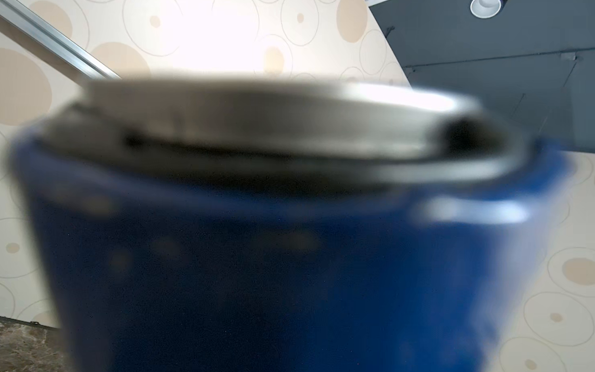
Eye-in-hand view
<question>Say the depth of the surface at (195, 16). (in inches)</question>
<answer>19.6 inches</answer>
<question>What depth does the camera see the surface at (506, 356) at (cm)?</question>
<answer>68.1 centimeters</answer>
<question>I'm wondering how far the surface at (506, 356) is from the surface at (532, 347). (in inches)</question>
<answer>2.1 inches</answer>
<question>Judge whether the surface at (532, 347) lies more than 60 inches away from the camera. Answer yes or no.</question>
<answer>no</answer>
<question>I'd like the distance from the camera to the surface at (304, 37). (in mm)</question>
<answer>641 millimeters</answer>
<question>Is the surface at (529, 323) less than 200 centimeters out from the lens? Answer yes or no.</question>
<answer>yes</answer>
